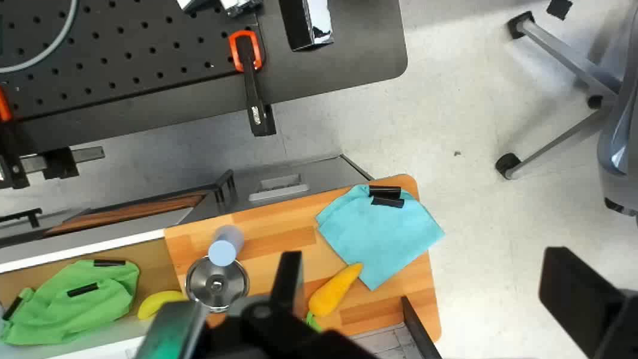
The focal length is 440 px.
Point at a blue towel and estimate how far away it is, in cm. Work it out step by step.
Position in the image: (377, 236)
Endpoints: (341, 258), (413, 197)
Size in pixels = √((413 − 341)² + (258 − 197)²) = 94 px
Physical size ≈ 14.7 cm
Depth = focal length × physical size ÷ size in pixels = 440 × 14.7 ÷ 94 = 68.8 cm
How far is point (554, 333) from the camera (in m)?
1.445
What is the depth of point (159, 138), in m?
1.189
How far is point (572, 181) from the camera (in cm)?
133.6
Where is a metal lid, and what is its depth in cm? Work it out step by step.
Position in the image: (218, 284)
Endpoints: (186, 281), (248, 289)
Size in pixels = √((248 − 186)² + (289 − 281)²) = 63 px
Physical size ≈ 9.6 cm
Depth = focal length × physical size ÷ size in pixels = 440 × 9.6 ÷ 63 = 67.0 cm
